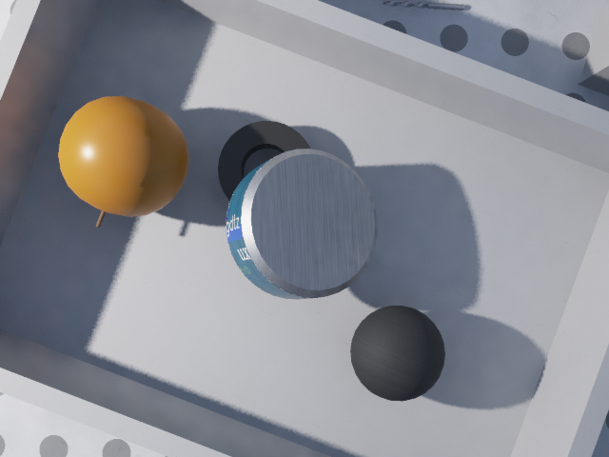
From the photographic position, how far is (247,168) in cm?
44.0

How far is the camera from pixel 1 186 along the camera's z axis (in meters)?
0.41

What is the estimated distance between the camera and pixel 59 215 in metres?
0.44

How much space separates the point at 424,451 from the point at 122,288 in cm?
22.2

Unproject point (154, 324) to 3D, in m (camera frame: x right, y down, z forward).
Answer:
(-0.097, 0.062, 0.436)

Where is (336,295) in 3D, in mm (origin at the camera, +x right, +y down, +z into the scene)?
(21, 43, 437)

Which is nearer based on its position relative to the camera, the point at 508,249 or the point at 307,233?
the point at 307,233

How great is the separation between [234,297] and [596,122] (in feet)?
0.78

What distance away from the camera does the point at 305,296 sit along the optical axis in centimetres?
37.4

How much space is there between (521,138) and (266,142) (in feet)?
0.54

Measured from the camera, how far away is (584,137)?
0.39 metres

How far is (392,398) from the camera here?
0.39 meters

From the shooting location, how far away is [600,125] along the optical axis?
370mm

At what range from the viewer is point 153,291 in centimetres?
43.6

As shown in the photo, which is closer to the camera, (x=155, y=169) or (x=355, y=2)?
(x=155, y=169)

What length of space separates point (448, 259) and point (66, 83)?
27.4cm
